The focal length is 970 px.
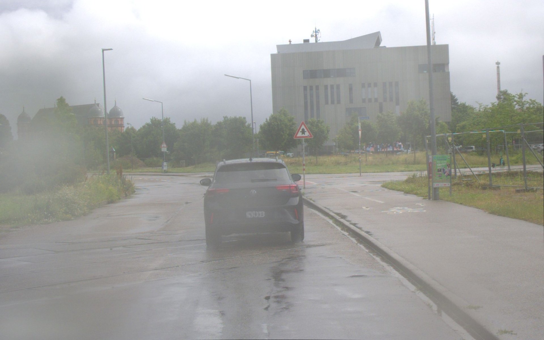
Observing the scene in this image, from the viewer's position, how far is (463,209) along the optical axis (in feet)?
73.9

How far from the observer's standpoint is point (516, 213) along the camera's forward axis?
19840 millimetres

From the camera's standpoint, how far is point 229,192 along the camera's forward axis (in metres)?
16.4

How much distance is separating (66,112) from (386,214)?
37181mm

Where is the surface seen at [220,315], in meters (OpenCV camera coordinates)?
(-0.84, 2.48, 16.28)

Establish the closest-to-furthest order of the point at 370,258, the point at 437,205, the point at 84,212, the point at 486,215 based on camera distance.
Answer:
the point at 370,258, the point at 486,215, the point at 437,205, the point at 84,212

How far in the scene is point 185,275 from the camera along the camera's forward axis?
13.3 m

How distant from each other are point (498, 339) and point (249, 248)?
896 centimetres

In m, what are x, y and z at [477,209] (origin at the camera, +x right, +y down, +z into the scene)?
(4.80, 0.99, 22.51)

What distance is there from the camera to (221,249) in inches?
646

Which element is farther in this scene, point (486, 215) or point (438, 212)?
point (438, 212)

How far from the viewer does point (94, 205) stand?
3298 centimetres

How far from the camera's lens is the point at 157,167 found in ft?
53.5

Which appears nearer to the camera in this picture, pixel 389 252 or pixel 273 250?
pixel 389 252

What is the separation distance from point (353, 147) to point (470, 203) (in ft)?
56.4

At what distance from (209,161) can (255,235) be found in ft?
4.84

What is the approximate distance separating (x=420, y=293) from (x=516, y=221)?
839 centimetres

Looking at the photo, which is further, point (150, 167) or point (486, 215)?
point (486, 215)

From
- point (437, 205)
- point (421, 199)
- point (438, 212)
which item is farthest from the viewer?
point (421, 199)

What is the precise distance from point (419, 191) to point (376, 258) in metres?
17.9

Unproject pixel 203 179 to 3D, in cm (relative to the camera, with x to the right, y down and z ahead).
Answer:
(-112, 22, 1629)

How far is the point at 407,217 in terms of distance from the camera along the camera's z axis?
2096 centimetres

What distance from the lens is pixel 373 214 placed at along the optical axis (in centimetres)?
2297
